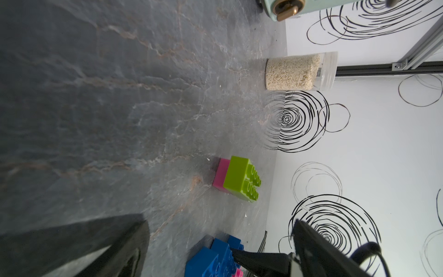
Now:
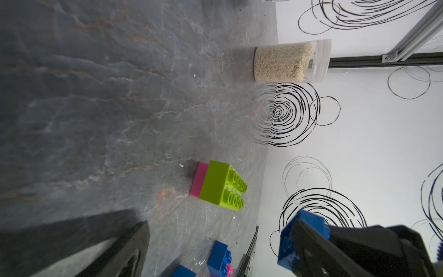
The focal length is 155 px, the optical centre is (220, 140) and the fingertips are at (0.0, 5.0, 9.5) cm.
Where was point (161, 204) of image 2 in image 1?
[194, 189]
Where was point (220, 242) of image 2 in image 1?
[233, 236]
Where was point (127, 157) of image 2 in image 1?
[176, 147]
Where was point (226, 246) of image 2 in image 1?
[239, 241]
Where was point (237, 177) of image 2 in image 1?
[254, 170]
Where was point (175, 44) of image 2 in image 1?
[209, 63]
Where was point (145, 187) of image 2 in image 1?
[185, 172]
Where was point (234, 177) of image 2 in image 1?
[252, 170]
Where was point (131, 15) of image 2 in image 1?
[184, 45]
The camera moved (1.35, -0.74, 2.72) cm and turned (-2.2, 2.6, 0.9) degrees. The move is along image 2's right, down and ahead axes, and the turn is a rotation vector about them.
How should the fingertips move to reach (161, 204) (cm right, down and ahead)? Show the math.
In image 1: (194, 189)
Lens distortion: small
Corrected for the turn = (194, 189) rotated by (2.2, -2.6, -0.9) degrees = (188, 183)
Disparity in x = 188 - 161 = 27 px
Pixels from centre = 188 - 220 = -32 px
Depth = (focal length * move right - pixels from centre * move ahead) / disparity = (155 * 1.35 - (-32) * 2.72) / 27 = (209.25 - (-87.04)) / 27 = 296.29 / 27 = 11.0 cm
Right of the camera: about -4.1 cm
Down from the camera: about 4.3 cm
Offset = (right, down, depth) - fingertips = (-4.1, 4.3, 11.0) - (0.0, 5.0, 9.5) = (-4.1, -0.7, 1.5) cm
Is that point where the fingertips would close? no
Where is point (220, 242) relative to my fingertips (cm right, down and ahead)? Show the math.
In image 1: (233, 236)
Lens distortion: small
Corrected for the turn = (233, 236) rotated by (2.2, -2.6, -0.9) degrees = (227, 228)
Disparity in y = 228 - 242 = -14 px
Pixels from centre = 228 - 140 = 88 px
Depth = (focal length * move down - pixels from centre * move ahead) / disparity = (155 * (-0.74) - 88 * 2.72) / (-14) = (-114.7 - 239.36) / (-14) = -354.06 / (-14) = 25.3 cm
Right of the camera: about 0.0 cm
Down from the camera: about 15.6 cm
Offset = (right, down, depth) - fingertips = (0.0, 15.6, 25.3) - (0.0, 5.0, 9.5) = (0.0, 10.6, 15.8) cm
Is that point where the fingertips would close? no
